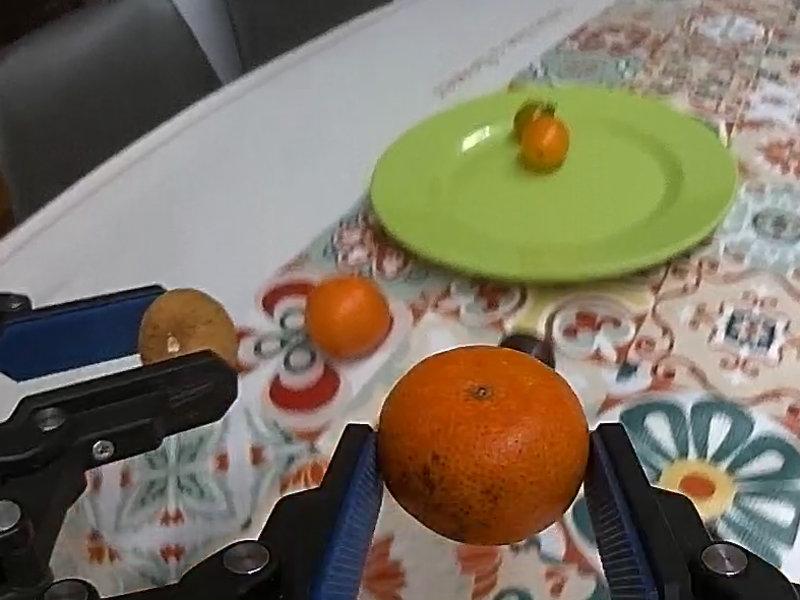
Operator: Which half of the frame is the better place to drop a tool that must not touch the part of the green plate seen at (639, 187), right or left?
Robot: left
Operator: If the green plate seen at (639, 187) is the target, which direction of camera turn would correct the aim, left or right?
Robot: right
